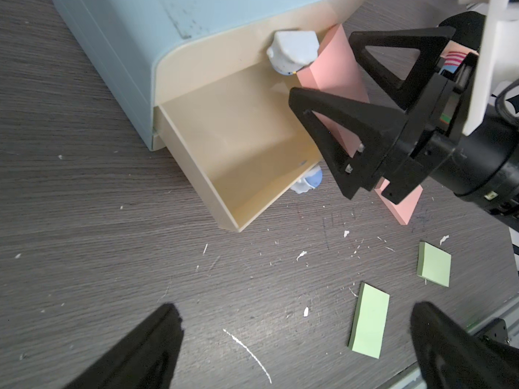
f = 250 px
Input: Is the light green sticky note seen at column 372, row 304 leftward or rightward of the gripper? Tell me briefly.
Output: Hmm, right.
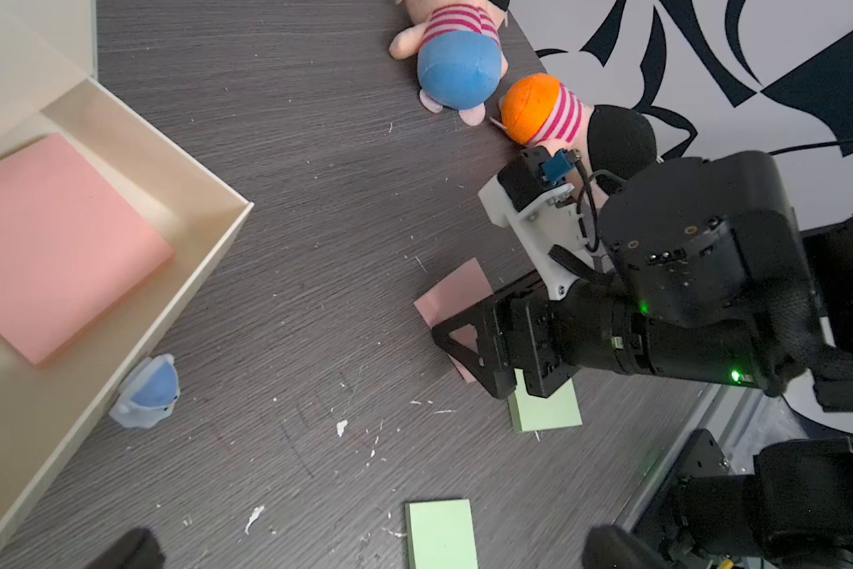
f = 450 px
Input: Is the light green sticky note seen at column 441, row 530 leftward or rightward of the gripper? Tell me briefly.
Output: Hmm, right.
